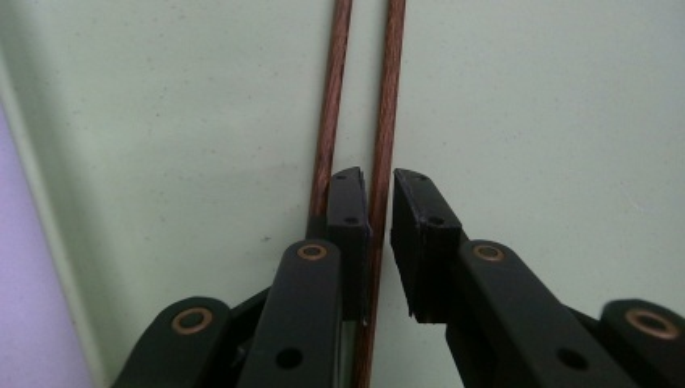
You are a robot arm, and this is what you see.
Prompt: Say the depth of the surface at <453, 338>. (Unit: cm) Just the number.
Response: 7.6

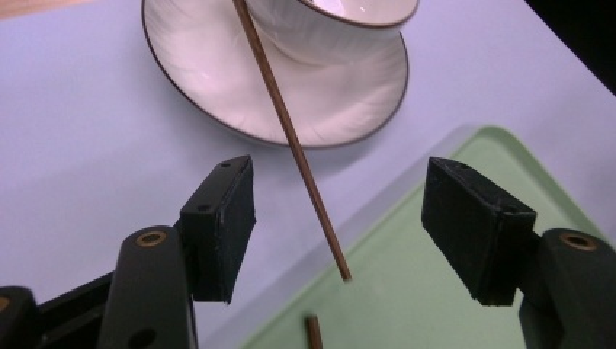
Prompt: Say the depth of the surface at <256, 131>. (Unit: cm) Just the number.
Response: 19.5

